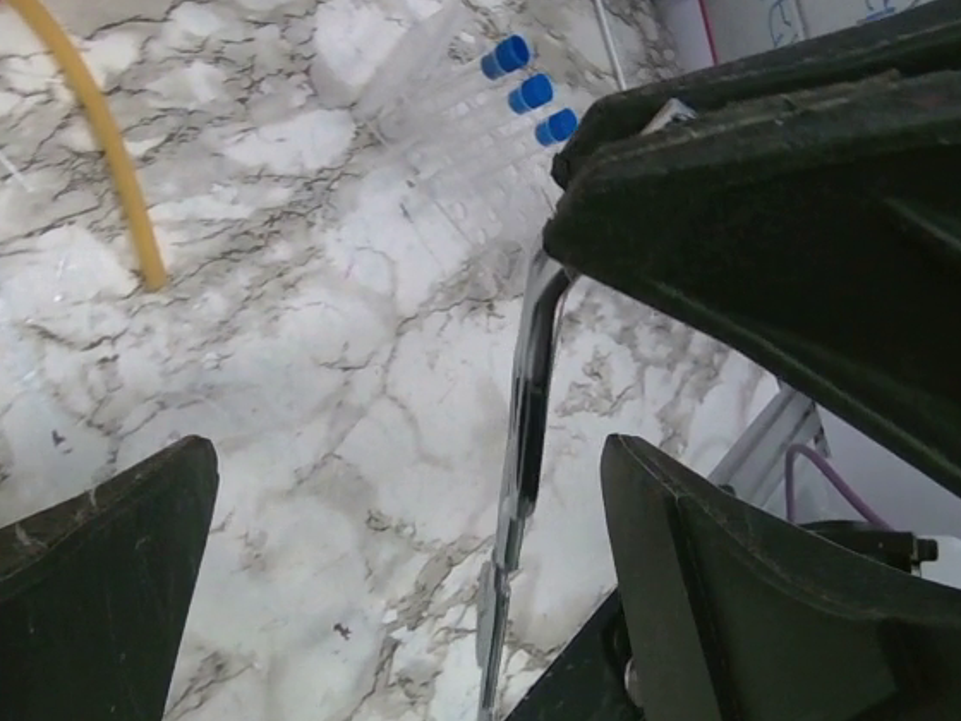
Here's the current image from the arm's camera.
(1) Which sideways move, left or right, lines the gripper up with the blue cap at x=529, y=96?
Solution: Right.
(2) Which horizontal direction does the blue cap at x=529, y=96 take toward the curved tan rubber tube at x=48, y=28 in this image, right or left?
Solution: Left.
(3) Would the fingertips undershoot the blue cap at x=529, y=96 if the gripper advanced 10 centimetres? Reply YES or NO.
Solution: YES.
